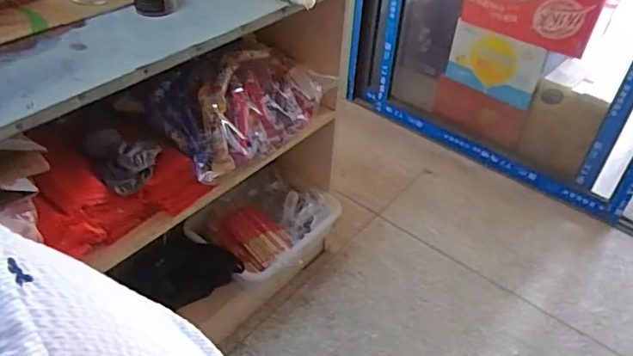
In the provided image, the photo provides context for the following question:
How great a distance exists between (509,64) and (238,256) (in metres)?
1.081

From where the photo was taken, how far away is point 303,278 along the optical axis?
4.695 ft

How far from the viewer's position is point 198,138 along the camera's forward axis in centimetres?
93.1

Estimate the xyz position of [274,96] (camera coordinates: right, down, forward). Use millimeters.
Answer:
(-82, -160, 1034)

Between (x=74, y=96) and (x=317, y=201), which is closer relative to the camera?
(x=74, y=96)

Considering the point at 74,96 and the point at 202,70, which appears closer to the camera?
the point at 74,96

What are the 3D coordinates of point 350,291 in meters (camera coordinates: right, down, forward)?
(0.090, 0.301, 1.396)

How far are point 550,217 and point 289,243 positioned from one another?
85.0 centimetres

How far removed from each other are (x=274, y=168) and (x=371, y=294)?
42.0 centimetres

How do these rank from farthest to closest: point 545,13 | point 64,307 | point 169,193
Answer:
point 545,13
point 169,193
point 64,307

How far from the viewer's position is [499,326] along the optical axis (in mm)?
1320

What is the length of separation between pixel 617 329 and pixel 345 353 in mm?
701

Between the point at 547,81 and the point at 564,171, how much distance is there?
291 millimetres

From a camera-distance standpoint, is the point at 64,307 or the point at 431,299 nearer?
the point at 64,307

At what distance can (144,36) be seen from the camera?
75.3 cm

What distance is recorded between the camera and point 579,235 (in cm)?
155.3

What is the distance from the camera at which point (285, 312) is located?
134.5 cm

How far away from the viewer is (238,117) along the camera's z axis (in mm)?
963

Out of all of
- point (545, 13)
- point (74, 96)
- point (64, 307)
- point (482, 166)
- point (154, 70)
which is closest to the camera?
point (64, 307)

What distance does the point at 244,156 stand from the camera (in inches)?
37.92

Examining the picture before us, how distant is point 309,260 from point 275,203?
266mm

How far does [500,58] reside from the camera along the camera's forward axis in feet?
5.540

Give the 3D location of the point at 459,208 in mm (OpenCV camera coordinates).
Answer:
(447, 95, 1637)
